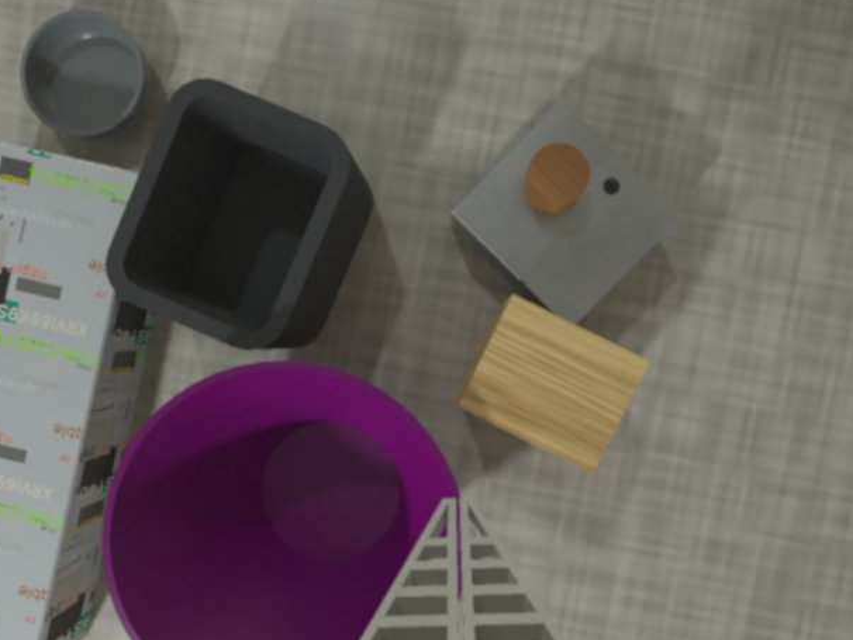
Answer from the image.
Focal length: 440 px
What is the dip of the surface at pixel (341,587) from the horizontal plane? 63°.
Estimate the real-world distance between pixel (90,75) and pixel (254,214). 10.2 centimeters.
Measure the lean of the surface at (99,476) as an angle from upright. 0°.
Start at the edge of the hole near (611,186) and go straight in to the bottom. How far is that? 0.9 centimeters.
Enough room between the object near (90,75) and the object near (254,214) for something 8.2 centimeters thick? No.
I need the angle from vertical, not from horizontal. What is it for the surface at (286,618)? 27°.
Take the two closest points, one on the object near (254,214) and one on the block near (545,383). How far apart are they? 7.2 centimeters.
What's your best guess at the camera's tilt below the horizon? 85°.
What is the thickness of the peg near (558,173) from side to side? 2.4 centimeters.
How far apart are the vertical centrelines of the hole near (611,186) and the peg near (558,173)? 2.4 centimeters.
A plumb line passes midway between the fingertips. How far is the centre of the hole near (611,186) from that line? 12.5 centimeters.
